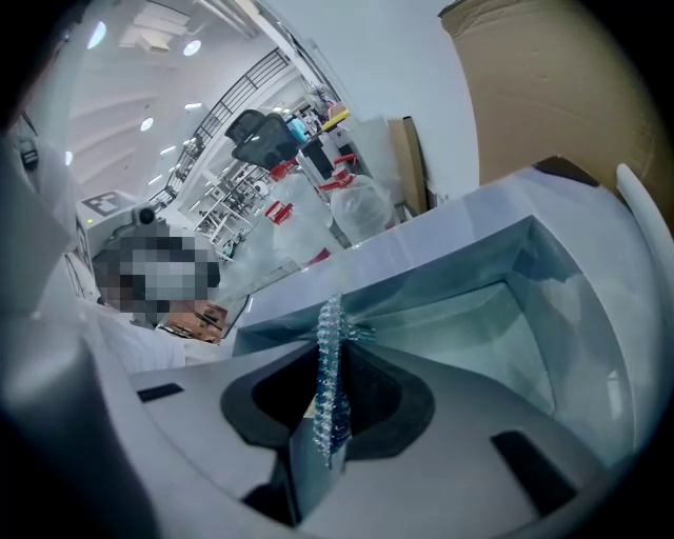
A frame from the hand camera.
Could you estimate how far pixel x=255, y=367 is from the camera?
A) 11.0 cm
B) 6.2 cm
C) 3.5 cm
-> B) 6.2 cm
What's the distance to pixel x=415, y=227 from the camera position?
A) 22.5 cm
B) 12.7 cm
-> B) 12.7 cm
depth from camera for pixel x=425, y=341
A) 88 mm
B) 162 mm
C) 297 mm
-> B) 162 mm
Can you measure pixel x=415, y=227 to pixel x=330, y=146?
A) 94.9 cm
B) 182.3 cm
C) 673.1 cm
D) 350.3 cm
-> A) 94.9 cm
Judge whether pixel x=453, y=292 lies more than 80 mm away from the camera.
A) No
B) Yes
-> B) Yes
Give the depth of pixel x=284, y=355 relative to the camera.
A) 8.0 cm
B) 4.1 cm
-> A) 8.0 cm
